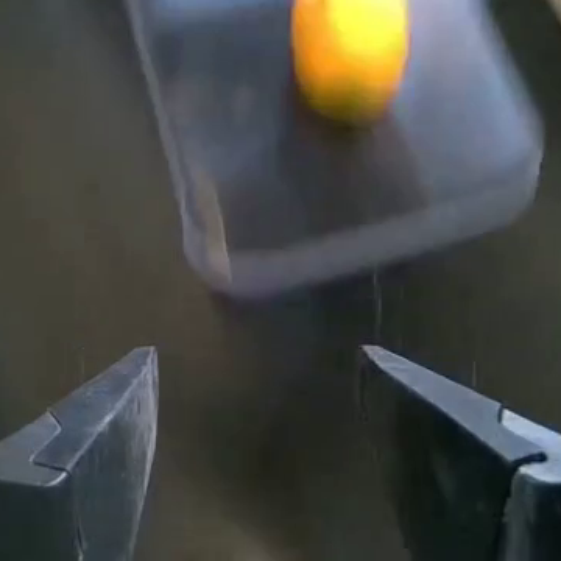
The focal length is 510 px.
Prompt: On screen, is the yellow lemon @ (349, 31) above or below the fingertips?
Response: above

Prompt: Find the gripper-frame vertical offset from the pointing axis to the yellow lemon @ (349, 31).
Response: up: 3.2 inches

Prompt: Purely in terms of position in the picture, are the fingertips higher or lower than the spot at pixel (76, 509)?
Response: higher

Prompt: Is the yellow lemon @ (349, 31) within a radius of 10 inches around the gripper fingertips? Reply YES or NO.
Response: YES

